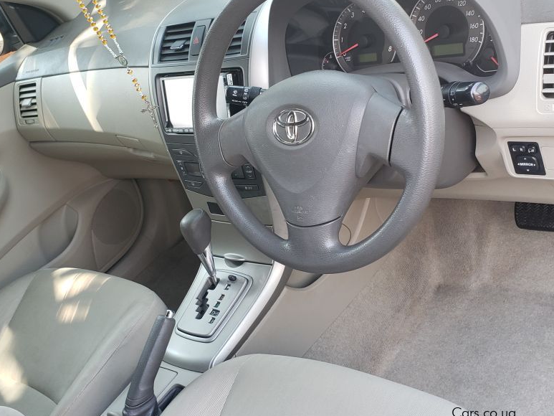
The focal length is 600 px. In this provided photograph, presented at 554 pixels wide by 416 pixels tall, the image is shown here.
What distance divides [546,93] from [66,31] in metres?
1.57

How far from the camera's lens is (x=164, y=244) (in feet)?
8.07

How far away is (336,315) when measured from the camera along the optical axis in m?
1.76

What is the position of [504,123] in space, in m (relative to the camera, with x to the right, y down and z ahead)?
(0.44, -0.16, 1.17)

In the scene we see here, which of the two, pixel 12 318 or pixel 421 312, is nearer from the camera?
pixel 12 318

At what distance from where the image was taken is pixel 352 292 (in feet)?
5.90

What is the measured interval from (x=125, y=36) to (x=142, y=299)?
0.82 metres

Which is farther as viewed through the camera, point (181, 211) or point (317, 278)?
point (181, 211)

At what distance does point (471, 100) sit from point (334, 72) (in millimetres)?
231

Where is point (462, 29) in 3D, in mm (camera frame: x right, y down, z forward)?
(360, -347, 1164)

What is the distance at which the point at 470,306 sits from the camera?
1.80 m

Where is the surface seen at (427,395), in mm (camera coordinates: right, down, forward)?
(239, 298, 954)

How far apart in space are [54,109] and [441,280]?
1.35 m

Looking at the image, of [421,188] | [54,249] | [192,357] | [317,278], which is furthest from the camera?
[54,249]

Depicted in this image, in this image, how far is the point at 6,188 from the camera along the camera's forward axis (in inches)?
79.0

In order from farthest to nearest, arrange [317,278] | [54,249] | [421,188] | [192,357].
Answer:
[54,249] → [317,278] → [192,357] → [421,188]

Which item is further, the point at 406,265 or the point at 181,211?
the point at 181,211

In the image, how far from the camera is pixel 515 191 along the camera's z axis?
145 cm

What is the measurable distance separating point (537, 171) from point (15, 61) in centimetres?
175

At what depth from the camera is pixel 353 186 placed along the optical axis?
1.00 meters

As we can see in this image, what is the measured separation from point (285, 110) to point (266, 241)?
24 cm

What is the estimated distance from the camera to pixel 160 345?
108 centimetres

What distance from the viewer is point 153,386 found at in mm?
1182
